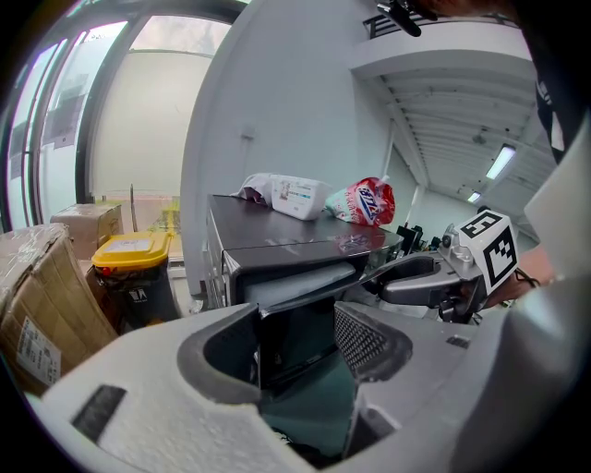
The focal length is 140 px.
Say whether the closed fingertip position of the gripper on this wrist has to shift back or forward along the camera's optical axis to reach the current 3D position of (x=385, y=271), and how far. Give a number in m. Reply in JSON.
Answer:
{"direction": "forward", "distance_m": 0.063}

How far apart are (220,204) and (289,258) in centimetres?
24.8

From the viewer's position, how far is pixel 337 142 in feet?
3.94

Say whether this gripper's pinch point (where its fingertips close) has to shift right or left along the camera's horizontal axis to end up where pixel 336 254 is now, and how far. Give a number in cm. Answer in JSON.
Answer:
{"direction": "right", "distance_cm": 4.5}

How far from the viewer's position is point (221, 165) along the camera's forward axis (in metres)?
0.77

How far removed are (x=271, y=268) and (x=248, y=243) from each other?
0.05m

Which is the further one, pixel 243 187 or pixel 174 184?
pixel 174 184

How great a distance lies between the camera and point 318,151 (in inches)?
43.94

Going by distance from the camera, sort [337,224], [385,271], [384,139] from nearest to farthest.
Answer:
[385,271]
[337,224]
[384,139]

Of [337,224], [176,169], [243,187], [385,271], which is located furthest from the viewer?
[176,169]

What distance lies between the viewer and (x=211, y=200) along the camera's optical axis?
0.36 meters

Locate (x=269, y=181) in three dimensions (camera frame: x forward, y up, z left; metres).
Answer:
(0.375, 0.153, 0.072)

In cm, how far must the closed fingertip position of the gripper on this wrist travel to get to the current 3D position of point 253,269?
5.0

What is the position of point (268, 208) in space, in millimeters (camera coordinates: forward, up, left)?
(395, 79, 77)

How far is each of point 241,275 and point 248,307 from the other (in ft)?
0.12

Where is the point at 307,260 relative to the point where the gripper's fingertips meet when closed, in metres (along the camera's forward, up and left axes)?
(0.042, 0.026, -0.006)

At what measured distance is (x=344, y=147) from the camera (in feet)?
4.18

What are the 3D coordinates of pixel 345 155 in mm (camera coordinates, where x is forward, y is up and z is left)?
(1322, 858, -547)

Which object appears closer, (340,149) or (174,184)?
(174,184)

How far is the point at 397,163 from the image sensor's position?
2.43 meters

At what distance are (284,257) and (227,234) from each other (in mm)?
66

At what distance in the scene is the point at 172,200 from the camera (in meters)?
0.86

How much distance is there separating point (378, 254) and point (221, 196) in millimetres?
500

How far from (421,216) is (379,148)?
4.36 meters

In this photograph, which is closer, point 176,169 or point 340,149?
point 176,169

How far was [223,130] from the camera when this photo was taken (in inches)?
27.03

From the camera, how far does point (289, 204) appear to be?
343 millimetres
